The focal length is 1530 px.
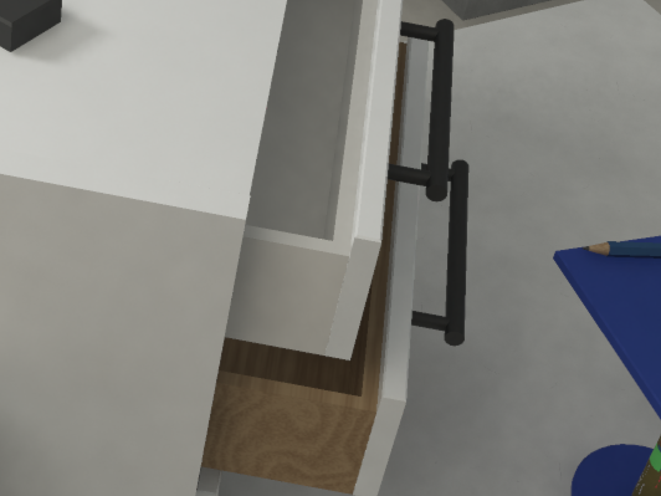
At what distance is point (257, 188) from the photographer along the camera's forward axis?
0.799m

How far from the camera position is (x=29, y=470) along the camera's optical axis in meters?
0.758

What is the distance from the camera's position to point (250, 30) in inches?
29.09

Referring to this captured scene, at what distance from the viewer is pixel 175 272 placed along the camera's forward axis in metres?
0.660

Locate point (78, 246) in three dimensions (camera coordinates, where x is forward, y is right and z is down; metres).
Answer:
(0.655, -0.108, -0.001)

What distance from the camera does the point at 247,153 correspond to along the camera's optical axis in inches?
26.37

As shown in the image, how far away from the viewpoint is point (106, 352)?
0.697 meters

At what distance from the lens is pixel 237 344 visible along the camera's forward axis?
84.7cm

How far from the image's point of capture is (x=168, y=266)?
658 mm

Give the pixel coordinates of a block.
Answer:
[13,11]
